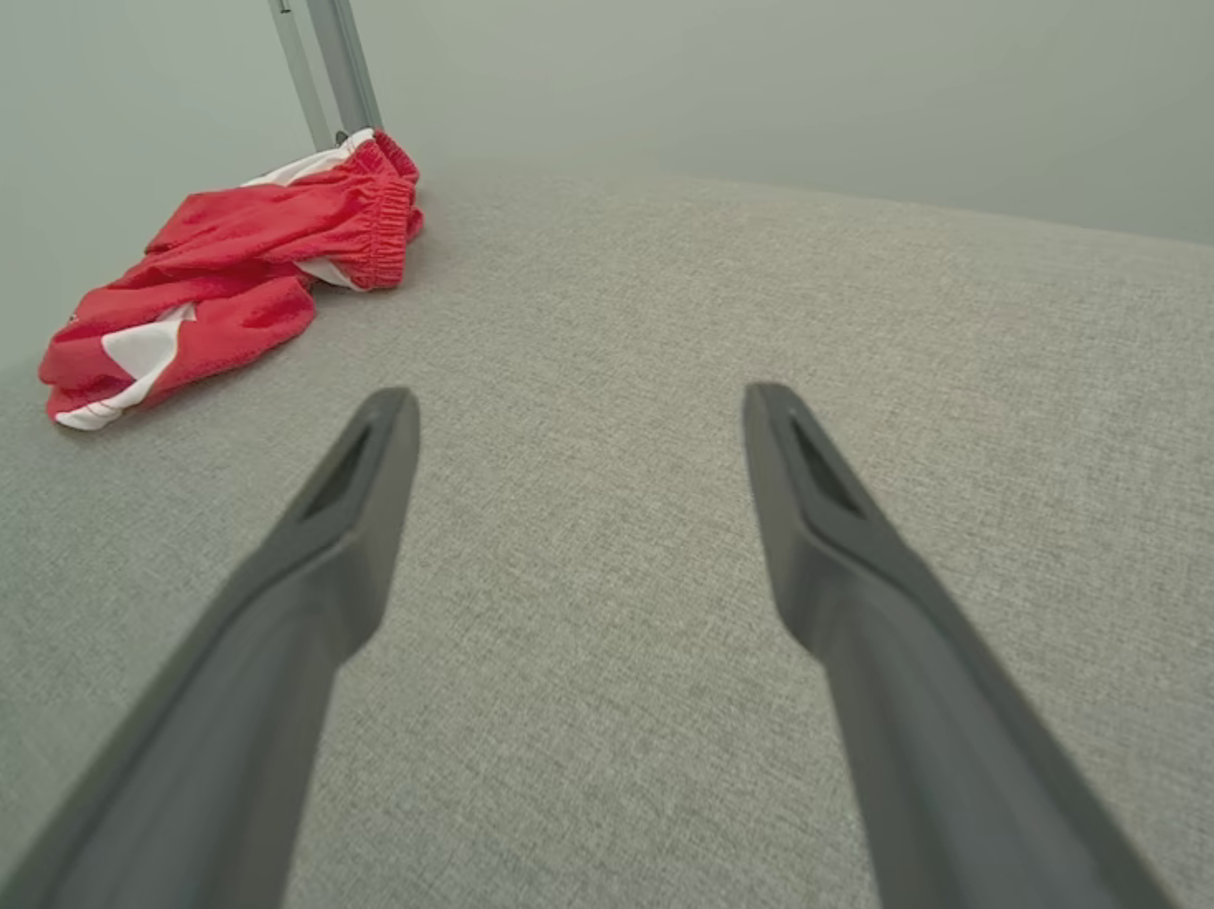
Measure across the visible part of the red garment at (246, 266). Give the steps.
Physical size ≈ 19.1 cm
Endpoints: (45, 354), (414, 194)
Size in pixels = √((414 − 45)² + (354 − 194)²) = 402 px
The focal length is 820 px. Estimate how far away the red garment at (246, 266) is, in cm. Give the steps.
Distance from the camera = focal length × physical size / size in pixels = 820 × 19.1 / 402 = 39.0 cm
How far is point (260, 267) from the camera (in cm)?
42.7
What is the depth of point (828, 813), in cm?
18.5
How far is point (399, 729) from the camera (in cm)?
22.6
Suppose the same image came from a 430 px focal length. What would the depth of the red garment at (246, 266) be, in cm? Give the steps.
Distance from the camera = focal length × physical size / size in pixels = 430 × 19.1 / 402 = 20.4 cm
